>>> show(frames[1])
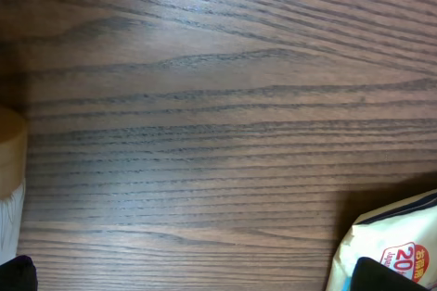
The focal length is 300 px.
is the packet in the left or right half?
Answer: Right
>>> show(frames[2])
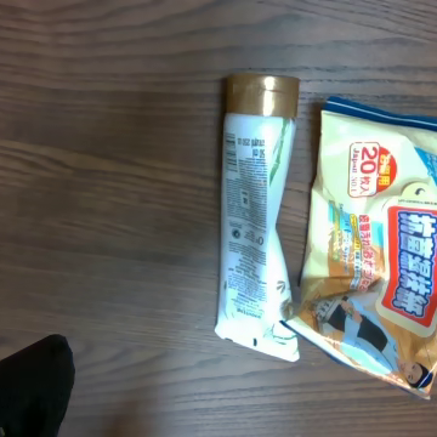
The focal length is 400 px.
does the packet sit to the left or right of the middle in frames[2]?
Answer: Right
